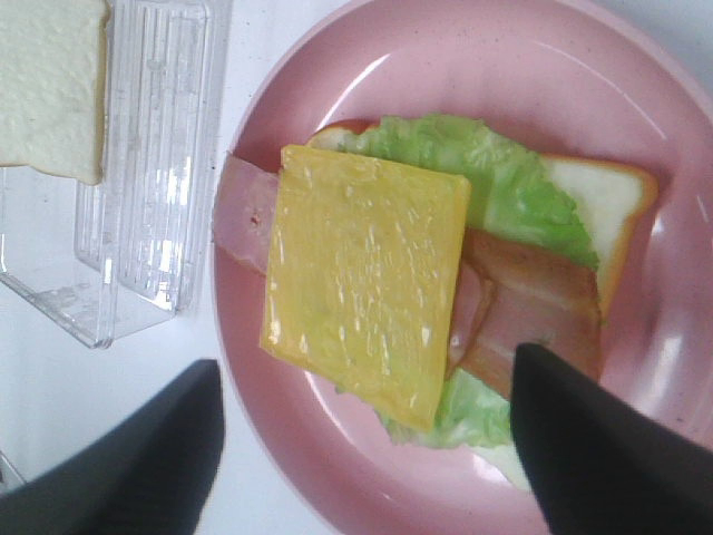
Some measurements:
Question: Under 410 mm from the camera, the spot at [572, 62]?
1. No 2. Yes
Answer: 2

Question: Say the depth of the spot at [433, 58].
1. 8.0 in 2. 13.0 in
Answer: 1

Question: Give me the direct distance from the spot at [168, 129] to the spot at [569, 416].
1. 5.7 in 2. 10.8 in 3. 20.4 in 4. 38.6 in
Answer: 2

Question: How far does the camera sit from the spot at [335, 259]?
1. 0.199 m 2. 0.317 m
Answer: 1

